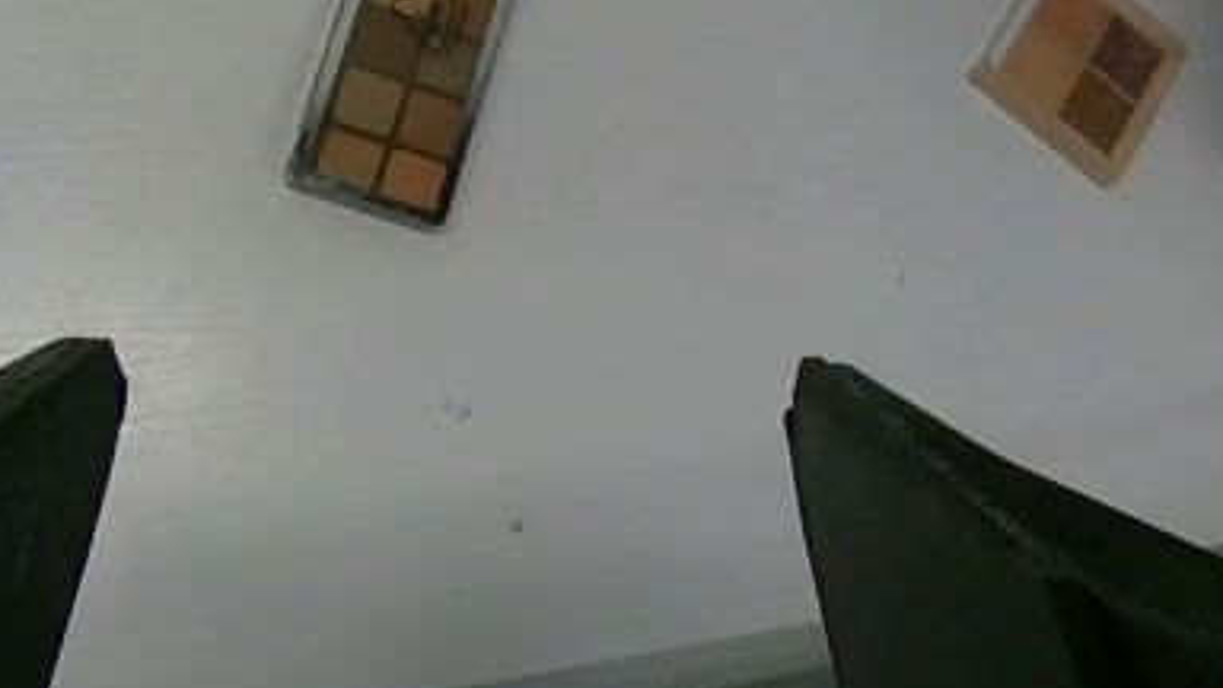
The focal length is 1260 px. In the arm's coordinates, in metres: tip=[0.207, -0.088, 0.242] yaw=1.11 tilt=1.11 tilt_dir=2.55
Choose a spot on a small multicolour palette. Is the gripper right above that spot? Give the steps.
Small multicolour palette: pixel (386, 129)
Going straight down, the gripper lands at: (277, 452)
Error right in the image ~ 0.029 m
Error up in the image ~ 0.099 m
Image right, in the arm's axes = (cos(yaw), sin(yaw)) = (cos(1.11), sin(1.11)) = (0.445, 0.896)
Image up, in the arm's axes = (-sin(yaw), cos(yaw)) = (-0.896, 0.445)
Move = error right * image right + error up * image up = 0.029 * (0.445, 0.896) + 0.099 * (-0.896, 0.445) = (-0.076, 0.070) m
Goal = tip + move = (0.207, -0.088) + (-0.076, 0.070) = (0.131, -0.018) m
Length of the move = sqrt((-0.076)**2 + 0.070**2) = 0.103 m
Lined up (within 0.02 m)? 0.103 >= 0.02, so no
